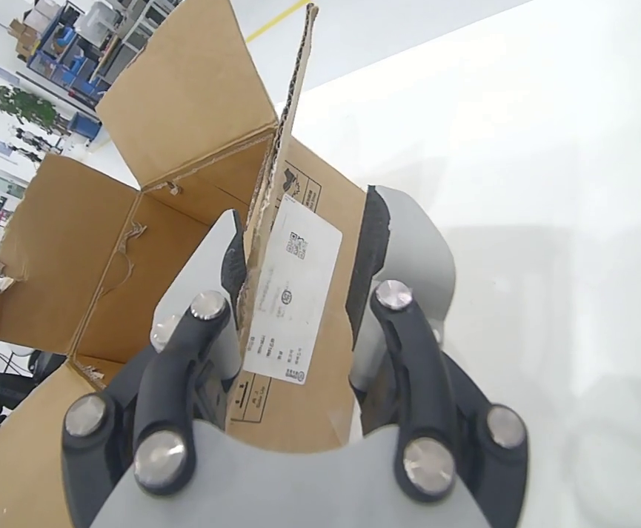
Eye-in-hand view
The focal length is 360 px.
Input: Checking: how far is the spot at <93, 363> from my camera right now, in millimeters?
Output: 414 mm
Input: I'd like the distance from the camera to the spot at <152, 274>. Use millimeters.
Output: 482 mm
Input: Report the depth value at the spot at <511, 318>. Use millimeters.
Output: 266 mm
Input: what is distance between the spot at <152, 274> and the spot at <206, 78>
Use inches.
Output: 11.6 in
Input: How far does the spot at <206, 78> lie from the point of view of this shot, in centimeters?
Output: 28.6 cm
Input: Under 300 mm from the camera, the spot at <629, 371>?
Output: yep
